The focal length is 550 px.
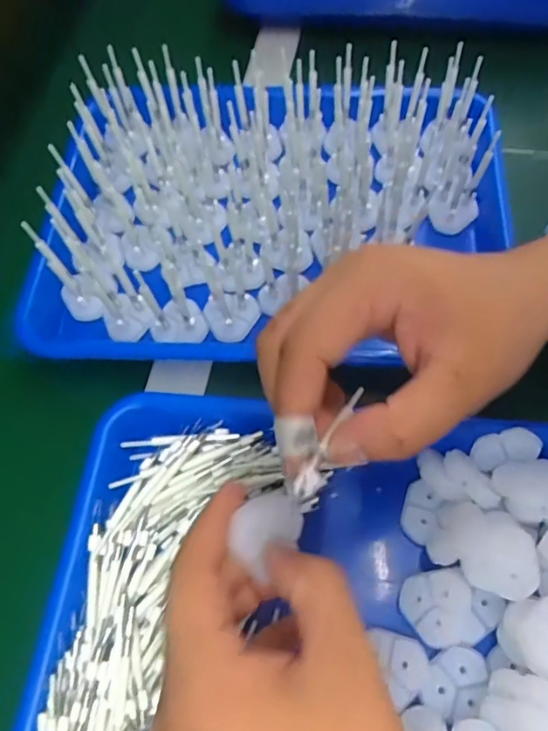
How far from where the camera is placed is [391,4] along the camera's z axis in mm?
486

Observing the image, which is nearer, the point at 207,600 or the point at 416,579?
the point at 207,600

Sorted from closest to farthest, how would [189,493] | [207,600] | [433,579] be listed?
[207,600]
[433,579]
[189,493]

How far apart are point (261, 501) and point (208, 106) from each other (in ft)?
1.01

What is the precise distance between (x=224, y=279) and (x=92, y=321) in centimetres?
9.7

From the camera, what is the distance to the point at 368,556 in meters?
0.31

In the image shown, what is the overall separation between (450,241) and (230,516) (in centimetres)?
28.1

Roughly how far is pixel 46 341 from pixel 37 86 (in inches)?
17.05

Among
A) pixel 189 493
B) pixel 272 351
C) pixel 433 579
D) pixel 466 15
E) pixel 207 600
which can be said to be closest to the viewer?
pixel 207 600

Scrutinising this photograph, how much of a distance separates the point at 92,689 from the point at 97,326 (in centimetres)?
22.4

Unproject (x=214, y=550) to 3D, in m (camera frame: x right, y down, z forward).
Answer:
(-0.023, 0.073, 0.215)

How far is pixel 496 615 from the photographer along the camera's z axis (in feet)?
0.93

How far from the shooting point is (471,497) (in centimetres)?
29.9

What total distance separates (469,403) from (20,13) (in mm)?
666

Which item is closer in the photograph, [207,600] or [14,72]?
[207,600]

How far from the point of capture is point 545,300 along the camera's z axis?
23.4 centimetres

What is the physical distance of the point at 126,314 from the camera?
14.98 inches

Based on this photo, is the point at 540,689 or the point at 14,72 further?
the point at 14,72

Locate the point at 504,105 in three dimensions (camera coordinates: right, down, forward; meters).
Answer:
(0.203, -0.228, 0.483)

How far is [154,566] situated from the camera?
0.30 metres

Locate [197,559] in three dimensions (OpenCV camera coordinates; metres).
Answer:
(-0.029, 0.074, 0.209)

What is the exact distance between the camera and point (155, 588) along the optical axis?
30.1 centimetres

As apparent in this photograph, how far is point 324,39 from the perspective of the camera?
544 mm
